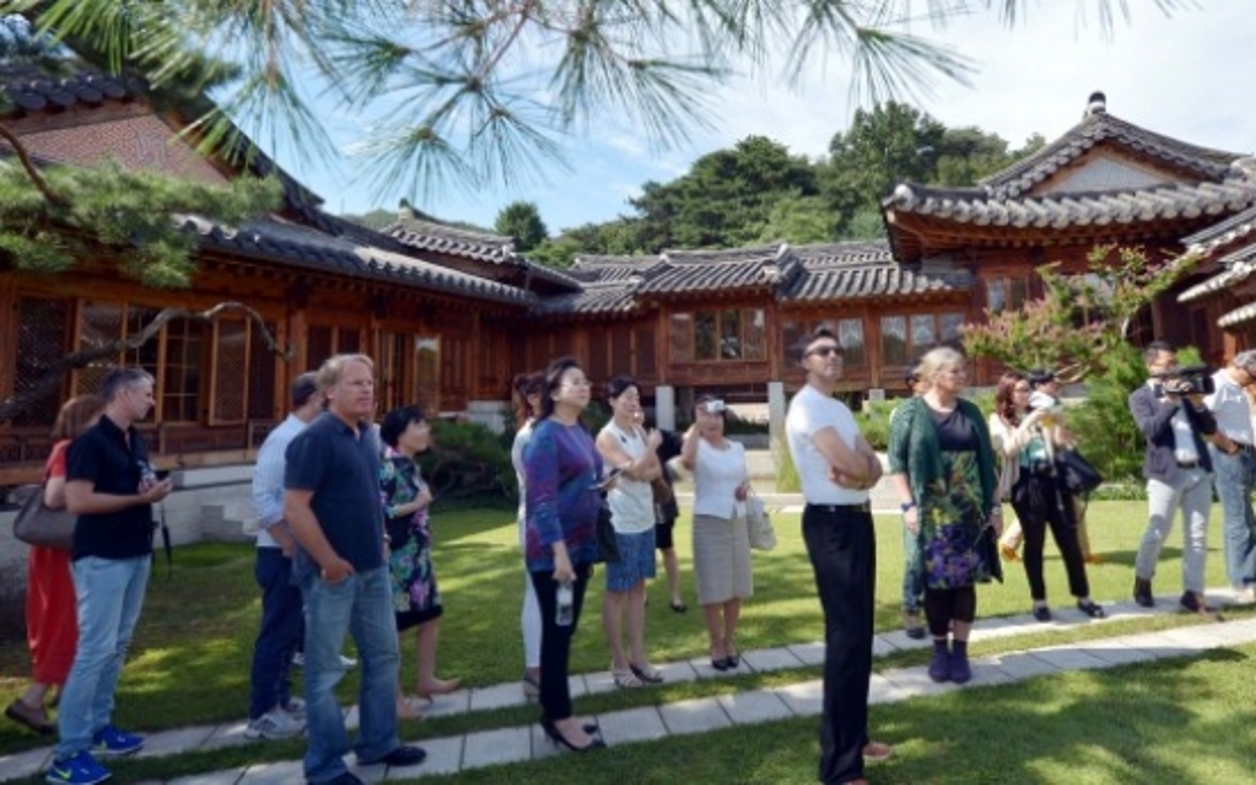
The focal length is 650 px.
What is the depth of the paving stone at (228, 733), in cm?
343.4
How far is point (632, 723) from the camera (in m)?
3.307
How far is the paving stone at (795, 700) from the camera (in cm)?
359.0
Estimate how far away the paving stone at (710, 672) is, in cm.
403.5
